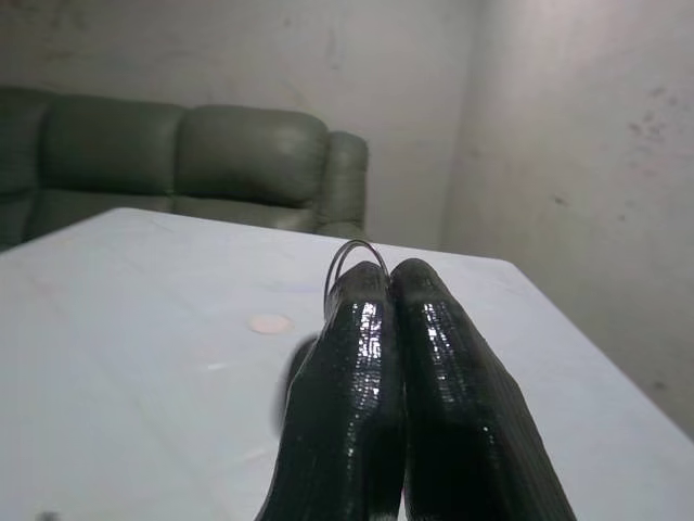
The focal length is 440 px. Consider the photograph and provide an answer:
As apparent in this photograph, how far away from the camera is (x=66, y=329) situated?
0.409 m

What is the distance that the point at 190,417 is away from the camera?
12.49 inches

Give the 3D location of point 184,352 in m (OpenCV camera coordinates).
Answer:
(-0.149, 0.089, 0.398)

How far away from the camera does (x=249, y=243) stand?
80.9 centimetres

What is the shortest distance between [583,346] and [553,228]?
446mm

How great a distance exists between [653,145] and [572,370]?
1.422ft

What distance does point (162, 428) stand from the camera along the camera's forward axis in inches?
11.93

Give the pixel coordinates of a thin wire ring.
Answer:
(356, 257)

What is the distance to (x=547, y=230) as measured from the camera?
36.36 inches

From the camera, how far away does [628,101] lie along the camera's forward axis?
742 millimetres

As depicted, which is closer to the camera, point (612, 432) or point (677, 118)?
point (612, 432)

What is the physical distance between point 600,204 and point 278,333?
0.636 metres

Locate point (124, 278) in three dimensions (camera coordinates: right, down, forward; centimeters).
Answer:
(-27.5, 2.9, 53.6)

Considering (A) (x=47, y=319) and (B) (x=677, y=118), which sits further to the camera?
(B) (x=677, y=118)

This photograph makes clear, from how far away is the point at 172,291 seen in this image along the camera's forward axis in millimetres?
518

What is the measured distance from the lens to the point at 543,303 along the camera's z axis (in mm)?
646

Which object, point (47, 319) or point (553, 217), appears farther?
point (553, 217)

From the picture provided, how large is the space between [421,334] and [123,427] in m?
0.302
